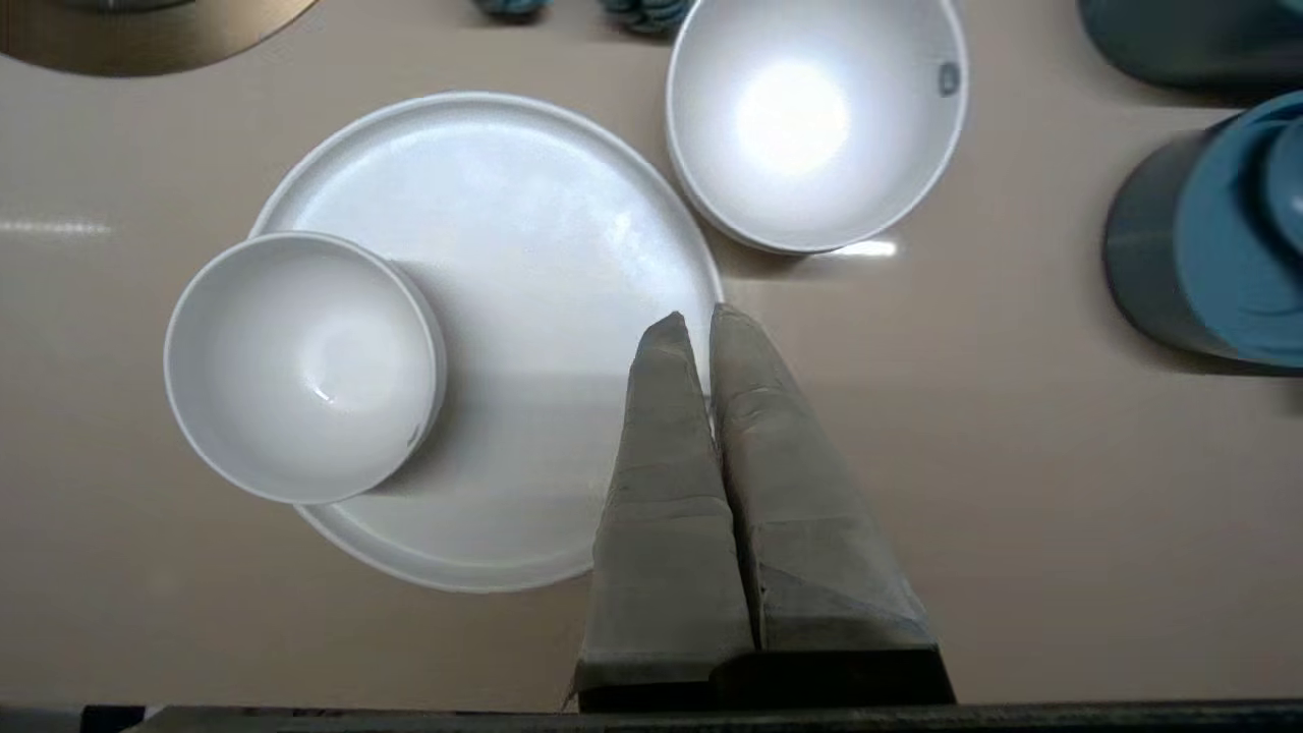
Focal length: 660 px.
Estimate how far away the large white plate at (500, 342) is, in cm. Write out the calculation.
Actual span ~ 25.0 cm
Opposite edges: (459, 93), (540, 584)
Span in the image = sqrt((540 - 459)**2 + (584 - 93)**2) = 498 px
Distance = focal length * actual span / span in the image = 660 * 25.0 / 498 = 33.1 cm
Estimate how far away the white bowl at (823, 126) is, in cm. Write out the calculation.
Actual span ~ 11.4 cm
Opposite edges: (667, 126), (960, 126)
Span in the image = 960 - 667 = 293 px
Distance = focal length * actual span / span in the image = 660 * 11.4 / 293 = 25.7 cm
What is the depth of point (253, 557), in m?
0.357
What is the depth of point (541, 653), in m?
0.361
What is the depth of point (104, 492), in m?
0.354
